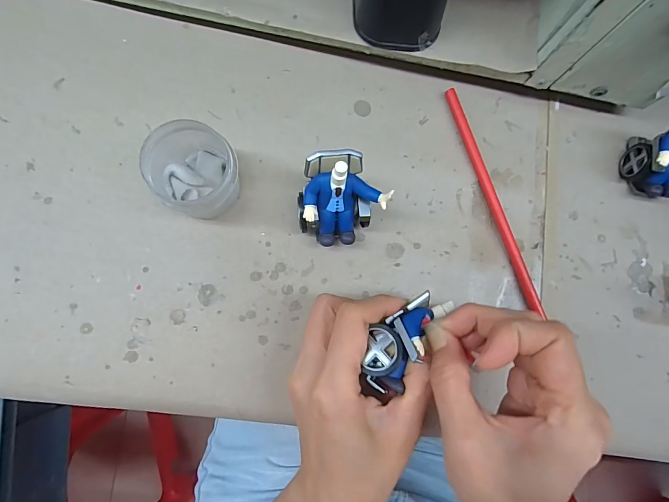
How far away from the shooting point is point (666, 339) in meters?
0.271

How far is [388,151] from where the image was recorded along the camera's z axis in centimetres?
27.3

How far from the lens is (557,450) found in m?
0.147

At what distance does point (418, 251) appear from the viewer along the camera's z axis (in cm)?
26.4

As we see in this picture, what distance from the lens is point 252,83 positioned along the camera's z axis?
0.273 metres

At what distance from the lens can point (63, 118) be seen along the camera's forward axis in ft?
0.838

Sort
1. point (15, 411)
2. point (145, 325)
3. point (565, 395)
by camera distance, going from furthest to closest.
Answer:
point (15, 411), point (145, 325), point (565, 395)

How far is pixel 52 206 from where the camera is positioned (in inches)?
9.78

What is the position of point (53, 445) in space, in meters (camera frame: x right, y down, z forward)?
(-0.310, 0.215, 0.405)

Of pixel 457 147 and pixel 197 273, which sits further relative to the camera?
pixel 457 147

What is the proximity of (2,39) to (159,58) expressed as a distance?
10.8 centimetres

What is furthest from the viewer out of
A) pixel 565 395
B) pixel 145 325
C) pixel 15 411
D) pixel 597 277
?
pixel 15 411

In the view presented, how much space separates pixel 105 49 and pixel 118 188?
105 millimetres

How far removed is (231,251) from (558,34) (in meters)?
0.256

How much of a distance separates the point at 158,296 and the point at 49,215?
0.093 meters

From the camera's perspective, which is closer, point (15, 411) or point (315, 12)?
point (315, 12)

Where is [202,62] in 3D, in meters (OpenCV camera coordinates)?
(-0.098, -0.140, 0.273)

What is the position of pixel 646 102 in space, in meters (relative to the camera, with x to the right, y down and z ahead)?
(0.231, -0.110, 0.271)

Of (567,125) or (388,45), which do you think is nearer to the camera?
(388,45)

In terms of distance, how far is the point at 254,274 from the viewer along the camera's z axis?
9.91 inches

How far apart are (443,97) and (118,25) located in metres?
0.246

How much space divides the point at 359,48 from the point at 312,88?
0.044 meters

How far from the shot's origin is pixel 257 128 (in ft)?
0.879
